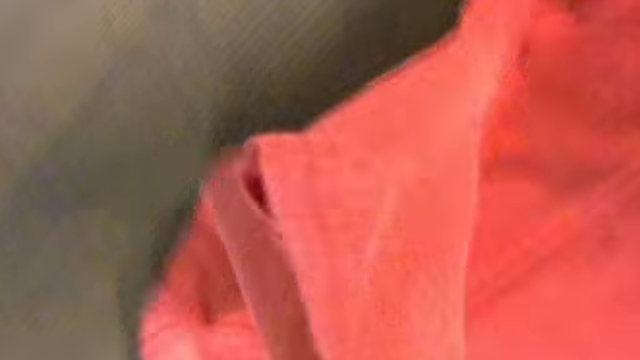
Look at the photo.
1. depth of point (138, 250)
About 27.8 cm
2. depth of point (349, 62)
About 25.4 cm
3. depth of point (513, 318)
About 25.3 cm
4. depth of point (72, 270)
About 28.5 cm
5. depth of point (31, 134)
About 28.1 cm
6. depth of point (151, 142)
About 27.2 cm
